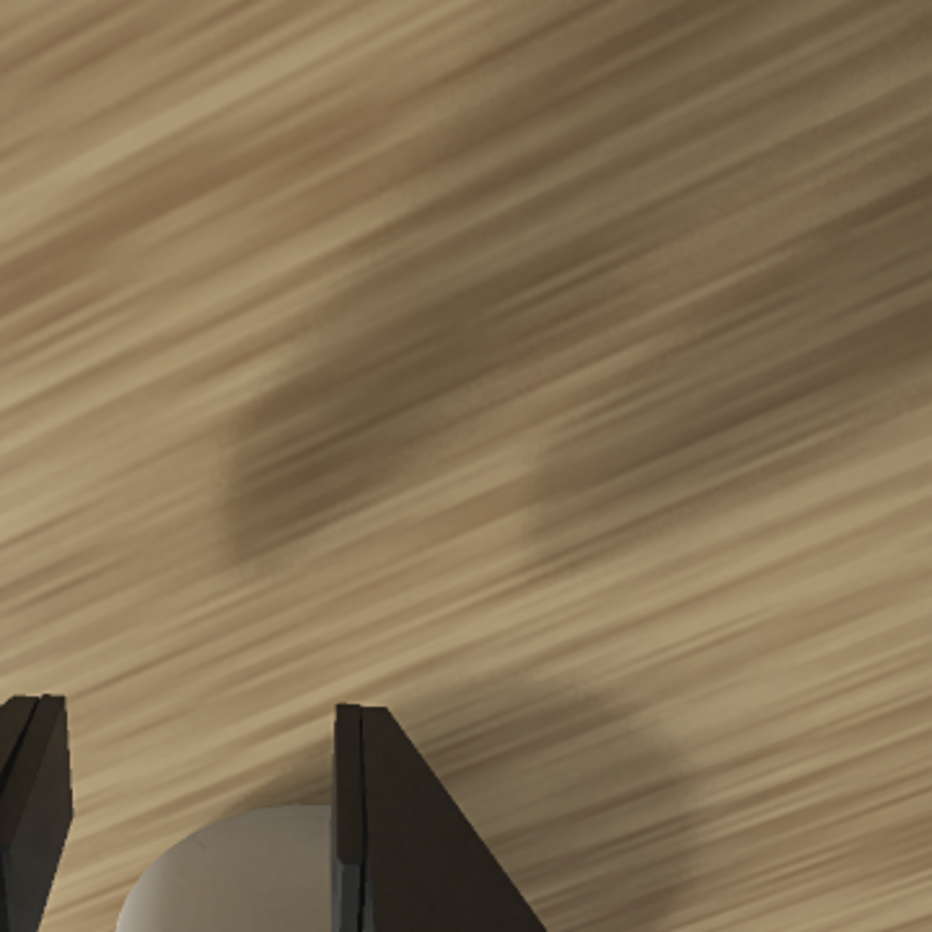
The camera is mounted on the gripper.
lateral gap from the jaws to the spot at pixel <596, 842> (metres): right 0.044
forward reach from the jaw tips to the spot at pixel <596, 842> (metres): 0.019
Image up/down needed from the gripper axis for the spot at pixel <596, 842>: down
